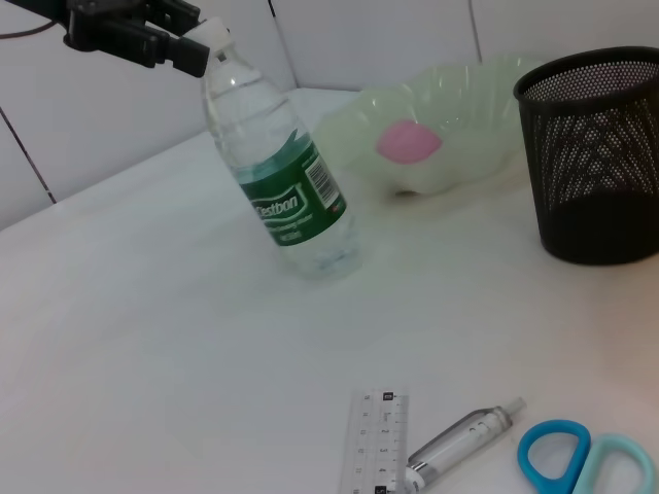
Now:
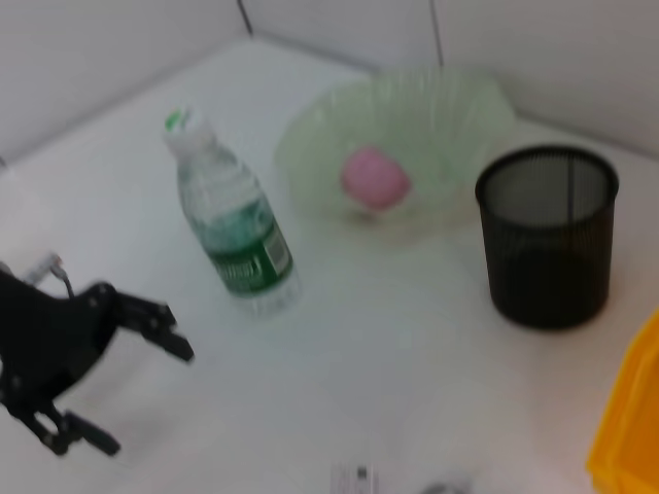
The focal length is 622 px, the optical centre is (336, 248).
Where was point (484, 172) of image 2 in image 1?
[523, 80]
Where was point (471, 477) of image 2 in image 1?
[521, 394]
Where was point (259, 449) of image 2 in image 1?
[272, 389]
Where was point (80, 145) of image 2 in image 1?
[130, 184]
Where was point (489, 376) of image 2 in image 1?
[541, 305]
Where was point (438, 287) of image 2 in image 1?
[481, 241]
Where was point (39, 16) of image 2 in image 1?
[103, 64]
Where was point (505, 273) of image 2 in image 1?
[553, 187]
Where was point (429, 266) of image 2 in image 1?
[472, 227]
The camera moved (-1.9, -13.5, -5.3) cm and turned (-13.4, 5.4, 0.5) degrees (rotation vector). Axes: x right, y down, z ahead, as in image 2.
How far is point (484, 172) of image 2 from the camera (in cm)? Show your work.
Match in image 1: (523, 80)
Lens distortion: small
Without the rotation = (523, 80) rotated by (13.4, -5.4, -0.5) degrees = (473, -85)
Disparity in y = -85 - 172 = -257 px
Pixels from centre = -85 - 248 = -333 px
Depth = (focal length · move down - pixels from centre · move ahead) / disparity = (622 · (-13.5) - (-333) · (-5.3)) / (-257) = (-8397 - 1764.9) / (-257) = -10161.9 / (-257) = 39.5 cm
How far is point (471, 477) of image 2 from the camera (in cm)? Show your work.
Match in image 1: (521, 394)
Lens distortion: small
Without the rotation = (521, 394) rotated by (13.4, -5.4, -0.5) degrees = (455, 243)
Disparity in y = 243 - 477 = -234 px
Pixels from centre = 243 - 248 = -5 px
Depth = (focal length · move down - pixels from centre · move ahead) / disparity = (622 · (-13.5) - (-5) · (-5.3)) / (-234) = (-8397 - 26.5) / (-234) = -8423.5 / (-234) = 36.0 cm
